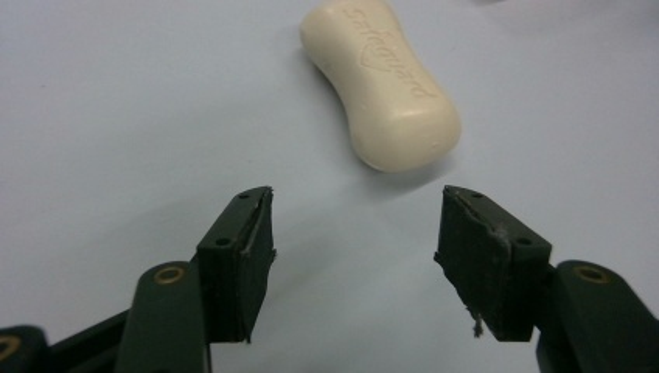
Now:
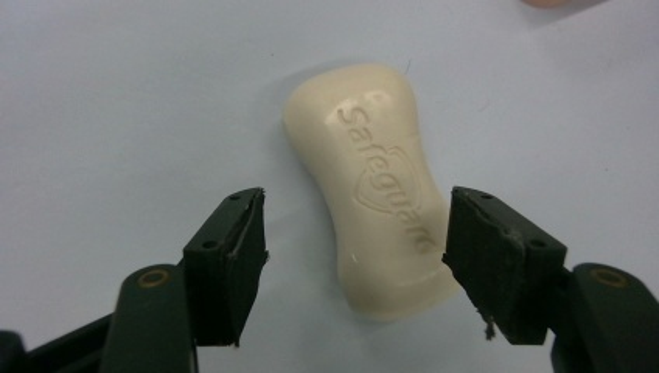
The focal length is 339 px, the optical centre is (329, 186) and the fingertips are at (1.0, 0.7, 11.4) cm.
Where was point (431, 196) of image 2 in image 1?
[419, 67]
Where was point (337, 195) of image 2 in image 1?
[346, 67]
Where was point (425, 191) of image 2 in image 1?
[414, 62]
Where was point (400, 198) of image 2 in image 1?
[395, 62]
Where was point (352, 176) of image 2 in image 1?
[356, 49]
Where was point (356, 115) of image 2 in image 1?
[357, 14]
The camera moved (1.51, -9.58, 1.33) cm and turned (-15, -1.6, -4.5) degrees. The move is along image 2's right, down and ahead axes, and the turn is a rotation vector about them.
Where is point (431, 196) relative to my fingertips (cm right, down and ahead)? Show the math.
Same point in image 1: (419, 67)
Lens distortion: small
With the camera's turn undone = (419, 67) rotated by (15, 1.6, 4.5) degrees = (457, -38)
Disparity in y = -38 − 196 = -234 px
Pixels from centre = -38 − 186 = -224 px
Depth = (focal length × move down − pixels from centre × move ahead) ÷ disparity = (339 × (-9.58) − (-224) × 1.33) ÷ (-234) = (-3247.62 − (-297.92)) ÷ (-234) = -2949.7 ÷ (-234) = 12.6 cm
Right of the camera = (x − centre x) × depth ÷ focal length = (431 − 329) × 12.6 ÷ 339 = 3.8 cm
Down from the camera = (y − centre y) × depth ÷ focal length = (196 − 186) × 12.6 ÷ 339 = 0.4 cm
From the fingertips = (right, down, depth) − fingertips = (3.8, 0.4, 12.6) − (1.0, 0.7, 11.4) = (2.8, -0.3, 1.2) cm
Between the fingers? maybe
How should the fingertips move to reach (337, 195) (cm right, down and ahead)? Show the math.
Same point in image 1: (346, 67)
Lens distortion: small
With the camera's turn undone = (346, 67) rotated by (15, 1.6, 4.5) degrees = (373, -43)
Disparity in y = -43 − 195 = -238 px
Pixels from centre = -43 − 186 = -229 px
Depth = (focal length × move down − pixels from centre × move ahead) ÷ disparity = (339 × (-9.58) − (-229) × 1.33) ÷ (-238) = (-3247.62 − (-304.57)) ÷ (-238) = -2943.05 ÷ (-238) = 12.4 cm
Right of the camera = (x − centre x) × depth ÷ focal length = (337 − 329) × 12.4 ÷ 339 = 0.3 cm
Down from the camera = (y − centre y) × depth ÷ focal length = (195 − 186) × 12.4 ÷ 339 = 0.3 cm
From the fingertips = (right, down, depth) − fingertips = (0.3, 0.3, 12.4) − (1.0, 0.7, 11.4) = (-0.7, -0.4, 1.0) cm
Between the fingers? maybe
